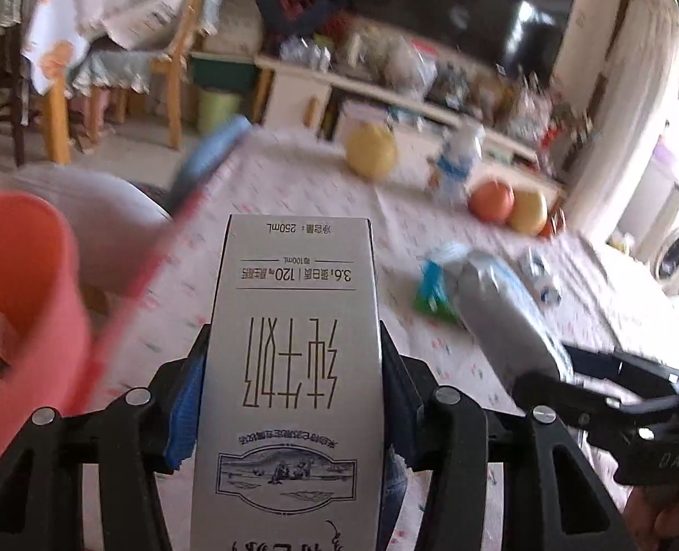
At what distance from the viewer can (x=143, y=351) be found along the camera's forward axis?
187mm

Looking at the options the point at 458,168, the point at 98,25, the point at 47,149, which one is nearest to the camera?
the point at 458,168

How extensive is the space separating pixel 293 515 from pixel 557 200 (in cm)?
215.1

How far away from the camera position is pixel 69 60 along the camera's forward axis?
0.71 metres

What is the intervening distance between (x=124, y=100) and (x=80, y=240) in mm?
1605

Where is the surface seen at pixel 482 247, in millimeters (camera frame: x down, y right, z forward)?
(-36, 201, 446)

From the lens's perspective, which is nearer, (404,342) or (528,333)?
(528,333)

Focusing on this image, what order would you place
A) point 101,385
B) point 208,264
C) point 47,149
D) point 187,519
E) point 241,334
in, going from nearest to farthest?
point 241,334, point 187,519, point 101,385, point 208,264, point 47,149

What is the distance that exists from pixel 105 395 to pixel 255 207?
0.798 ft

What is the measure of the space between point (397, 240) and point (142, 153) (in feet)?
4.29

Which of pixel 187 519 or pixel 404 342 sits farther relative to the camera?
pixel 404 342

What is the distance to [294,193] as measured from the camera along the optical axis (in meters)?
0.39

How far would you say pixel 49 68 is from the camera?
0.67m

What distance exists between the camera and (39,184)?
24.8 centimetres

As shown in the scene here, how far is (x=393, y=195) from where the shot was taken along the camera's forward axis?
0.48 meters

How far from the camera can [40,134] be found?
1.02m

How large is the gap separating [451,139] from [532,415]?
1.508 feet

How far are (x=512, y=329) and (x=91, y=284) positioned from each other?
396 mm

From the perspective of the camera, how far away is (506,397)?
0.26 meters

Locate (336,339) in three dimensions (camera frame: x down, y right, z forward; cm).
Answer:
(1.9, -0.1, 10.2)

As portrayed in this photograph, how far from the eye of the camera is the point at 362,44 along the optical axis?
1232 millimetres

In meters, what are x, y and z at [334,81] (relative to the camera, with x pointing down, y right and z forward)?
(-0.809, 0.000, 1.259)

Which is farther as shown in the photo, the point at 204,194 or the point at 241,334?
the point at 204,194
